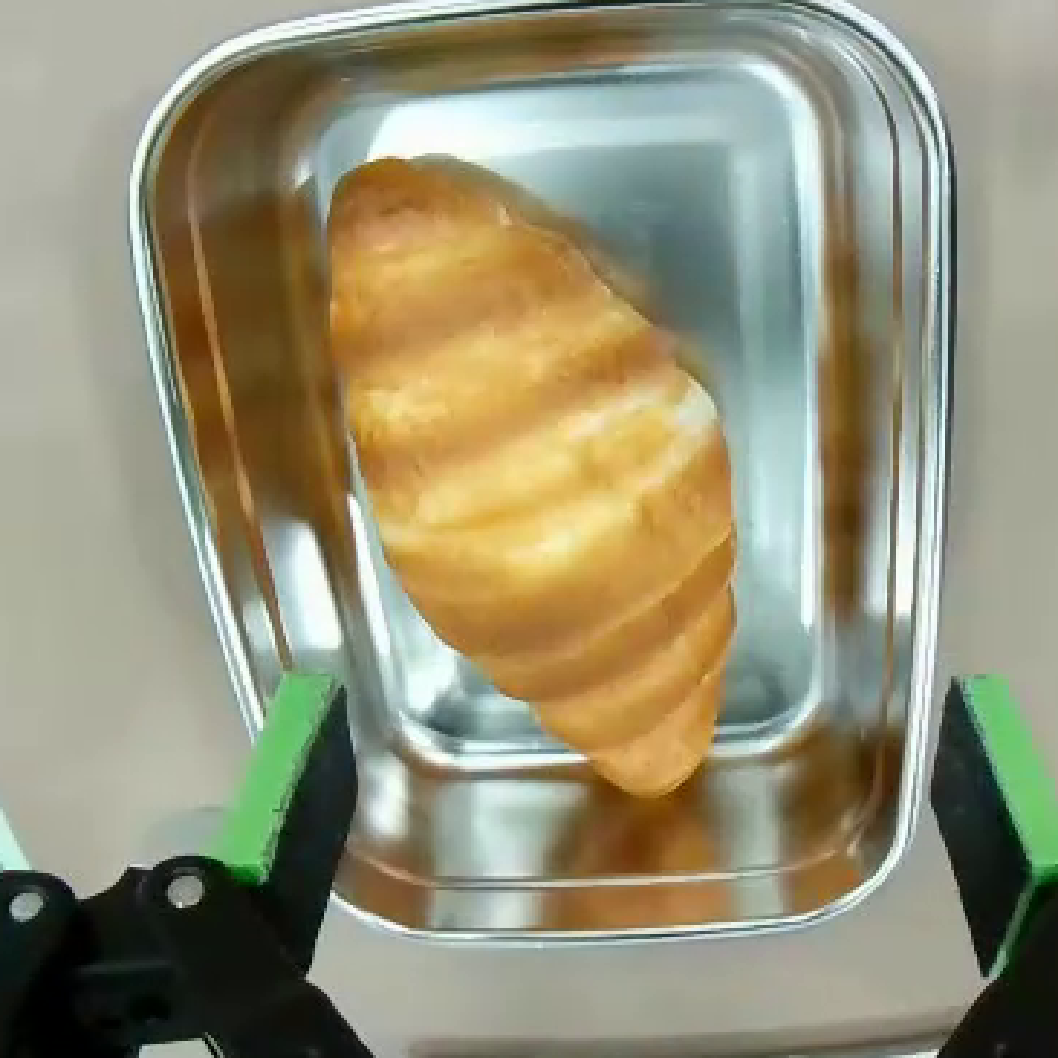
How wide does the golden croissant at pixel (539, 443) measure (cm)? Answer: About 6.6 cm.
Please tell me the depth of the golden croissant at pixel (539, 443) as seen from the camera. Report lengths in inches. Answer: About 7.0 in.
